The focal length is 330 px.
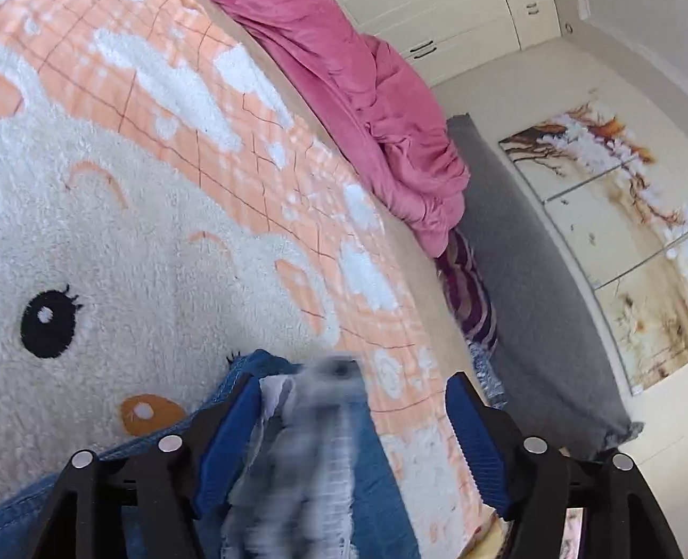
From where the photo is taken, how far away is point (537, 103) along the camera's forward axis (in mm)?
1884

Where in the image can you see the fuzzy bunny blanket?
(86, 225)

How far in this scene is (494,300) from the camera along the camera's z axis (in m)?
1.381

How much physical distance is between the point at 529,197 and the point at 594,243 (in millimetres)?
491

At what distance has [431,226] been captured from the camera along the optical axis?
106.4 centimetres

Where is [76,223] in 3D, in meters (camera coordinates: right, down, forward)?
(-0.126, -0.029, 0.115)

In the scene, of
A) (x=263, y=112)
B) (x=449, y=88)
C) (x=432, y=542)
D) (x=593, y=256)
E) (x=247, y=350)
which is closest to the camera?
(x=247, y=350)

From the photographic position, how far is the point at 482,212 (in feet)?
5.273

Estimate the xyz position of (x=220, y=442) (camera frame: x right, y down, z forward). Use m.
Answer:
(-0.033, 0.042, 0.074)

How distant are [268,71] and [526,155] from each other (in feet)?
6.327

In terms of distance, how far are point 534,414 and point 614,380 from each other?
0.430m

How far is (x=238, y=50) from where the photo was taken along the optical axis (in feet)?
1.012

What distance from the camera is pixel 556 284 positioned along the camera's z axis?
1.304 metres

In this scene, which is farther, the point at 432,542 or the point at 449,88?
the point at 449,88

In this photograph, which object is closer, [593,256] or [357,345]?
[357,345]

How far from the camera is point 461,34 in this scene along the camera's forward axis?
2055 millimetres

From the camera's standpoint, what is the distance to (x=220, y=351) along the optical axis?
0.563 feet

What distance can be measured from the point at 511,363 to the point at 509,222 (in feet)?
2.383
